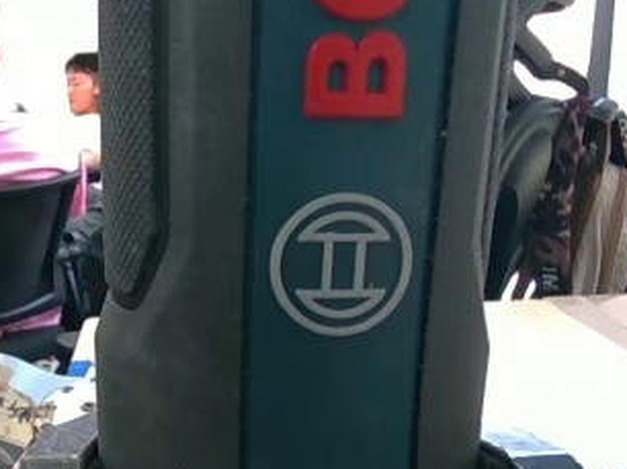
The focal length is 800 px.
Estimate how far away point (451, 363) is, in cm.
6.9
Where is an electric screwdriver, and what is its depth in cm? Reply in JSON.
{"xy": [300, 123], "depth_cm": 6.1}
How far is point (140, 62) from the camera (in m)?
0.064
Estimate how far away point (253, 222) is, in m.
0.063
